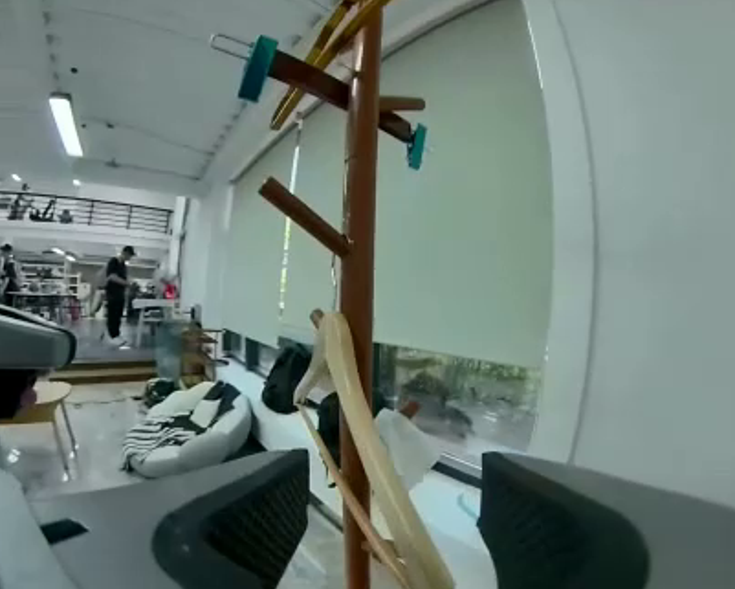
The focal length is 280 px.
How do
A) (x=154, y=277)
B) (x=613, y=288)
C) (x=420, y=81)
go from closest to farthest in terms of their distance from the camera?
(x=613, y=288) < (x=420, y=81) < (x=154, y=277)

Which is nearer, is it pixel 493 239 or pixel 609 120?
pixel 609 120

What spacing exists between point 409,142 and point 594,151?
543 millimetres

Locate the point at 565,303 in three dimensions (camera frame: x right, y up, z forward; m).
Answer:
(0.462, -0.014, 0.559)

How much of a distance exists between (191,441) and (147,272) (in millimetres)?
4086

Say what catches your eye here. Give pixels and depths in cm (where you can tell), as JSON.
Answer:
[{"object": "pale wooden clothes hanger", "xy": [385, 483]}, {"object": "brown wooden coat stand", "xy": [362, 224], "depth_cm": 26.2}]

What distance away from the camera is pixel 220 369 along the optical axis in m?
2.698

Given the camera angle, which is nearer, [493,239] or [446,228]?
[493,239]

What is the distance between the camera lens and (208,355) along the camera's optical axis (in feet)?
10.018

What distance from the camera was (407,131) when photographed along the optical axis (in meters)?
0.353

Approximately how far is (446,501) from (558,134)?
1254mm

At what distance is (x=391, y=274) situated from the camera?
1.255 m

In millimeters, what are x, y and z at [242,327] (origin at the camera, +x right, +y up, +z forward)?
(-1275, -321, 2700)

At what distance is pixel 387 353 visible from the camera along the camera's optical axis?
1.416 meters

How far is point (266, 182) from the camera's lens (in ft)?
0.697

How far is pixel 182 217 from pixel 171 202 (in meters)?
0.355

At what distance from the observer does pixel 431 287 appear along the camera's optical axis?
1.088m

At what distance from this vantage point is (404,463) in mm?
279
